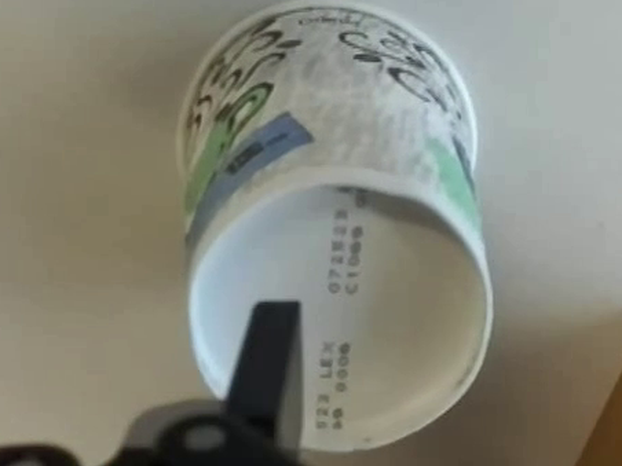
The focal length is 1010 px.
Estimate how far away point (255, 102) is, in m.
0.233
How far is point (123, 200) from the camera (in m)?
0.304
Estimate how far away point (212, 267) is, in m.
0.196
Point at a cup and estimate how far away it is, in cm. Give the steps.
Position in the image: (326, 121)
Edge pixels: (187, 235), (479, 213)
Span in the image = √((479 − 187)² + (235 − 213)²) = 293 px
Real span ≈ 6.0 cm
Distance = focal length × real span ÷ span in the image = 1010 × 6.0 ÷ 293 = 20.7 cm
